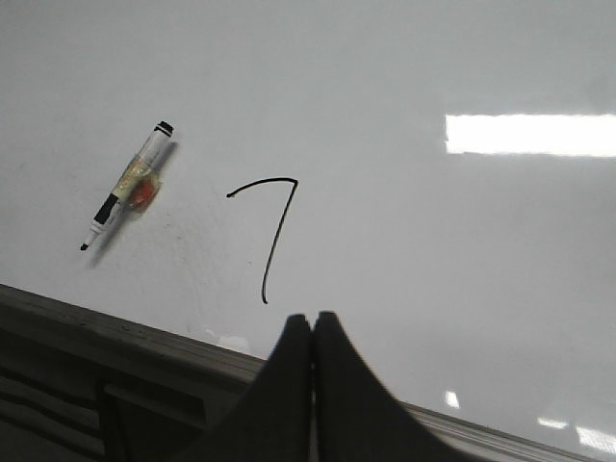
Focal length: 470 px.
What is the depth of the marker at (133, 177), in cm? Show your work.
Real size ≈ 13.6 cm
Opposite edges: (83, 249), (170, 125)
Size in the image = √((170 − 83)² + (249 − 125)²) = 151 px
Depth = focal length × real size / size in the image = 470 × 13.6 / 151 = 42.3 cm
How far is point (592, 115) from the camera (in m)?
0.319
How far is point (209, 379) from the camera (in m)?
0.374
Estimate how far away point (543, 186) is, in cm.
31.6
